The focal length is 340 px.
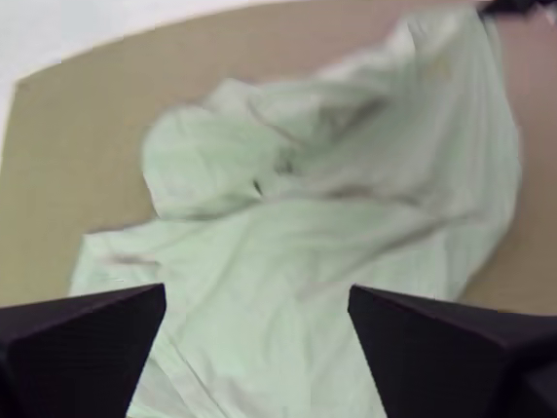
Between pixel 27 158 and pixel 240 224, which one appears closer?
pixel 240 224

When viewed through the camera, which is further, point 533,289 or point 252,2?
point 252,2

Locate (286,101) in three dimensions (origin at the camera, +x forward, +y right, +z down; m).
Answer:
(0.368, 0.010, -0.121)

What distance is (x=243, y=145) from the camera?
0.348m

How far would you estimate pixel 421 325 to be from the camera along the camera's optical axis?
0.068 metres

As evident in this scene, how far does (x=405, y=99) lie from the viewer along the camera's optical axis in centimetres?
38.5

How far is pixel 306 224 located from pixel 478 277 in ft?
0.638

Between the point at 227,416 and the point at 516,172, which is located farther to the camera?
the point at 516,172

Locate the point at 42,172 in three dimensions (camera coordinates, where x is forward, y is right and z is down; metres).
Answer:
(0.339, -0.289, -0.044)

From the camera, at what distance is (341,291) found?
0.976 feet

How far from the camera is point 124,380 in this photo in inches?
2.86

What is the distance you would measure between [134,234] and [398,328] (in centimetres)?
29.1

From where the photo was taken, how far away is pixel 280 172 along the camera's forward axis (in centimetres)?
33.3

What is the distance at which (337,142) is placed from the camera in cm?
34.8

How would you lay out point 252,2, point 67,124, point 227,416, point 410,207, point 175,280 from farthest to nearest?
1. point 252,2
2. point 67,124
3. point 410,207
4. point 175,280
5. point 227,416

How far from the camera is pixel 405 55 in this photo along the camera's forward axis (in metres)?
0.417

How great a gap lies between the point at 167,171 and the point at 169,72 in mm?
158

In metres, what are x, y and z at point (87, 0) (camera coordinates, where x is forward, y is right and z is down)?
(0.368, -0.279, -0.312)

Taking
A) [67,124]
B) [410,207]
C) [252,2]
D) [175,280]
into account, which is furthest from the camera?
[252,2]

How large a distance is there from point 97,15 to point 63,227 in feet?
1.095

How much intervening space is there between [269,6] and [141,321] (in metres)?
0.528

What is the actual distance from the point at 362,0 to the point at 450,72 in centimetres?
20.7

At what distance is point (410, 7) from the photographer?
49.5 cm
